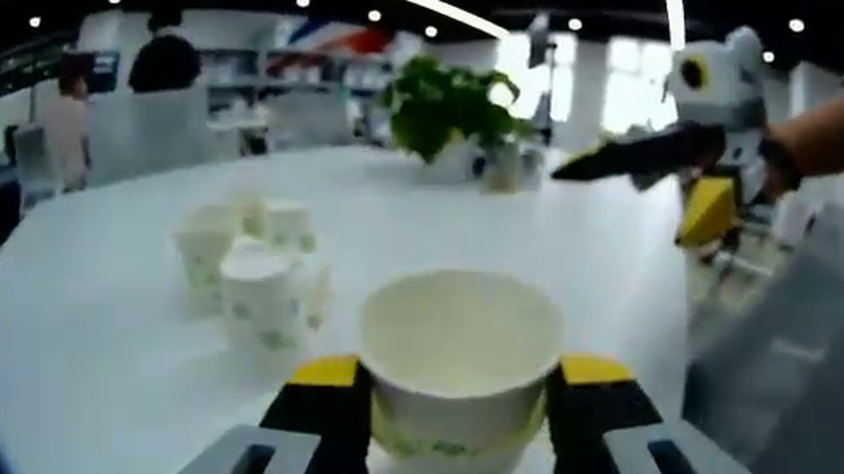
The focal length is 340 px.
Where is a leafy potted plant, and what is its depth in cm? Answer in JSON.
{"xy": [441, 105], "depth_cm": 68.6}
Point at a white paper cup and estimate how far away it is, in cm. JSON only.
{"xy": [287, 231], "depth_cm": 28.5}
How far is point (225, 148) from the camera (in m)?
2.252
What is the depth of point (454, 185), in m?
0.782
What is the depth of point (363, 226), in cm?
48.8
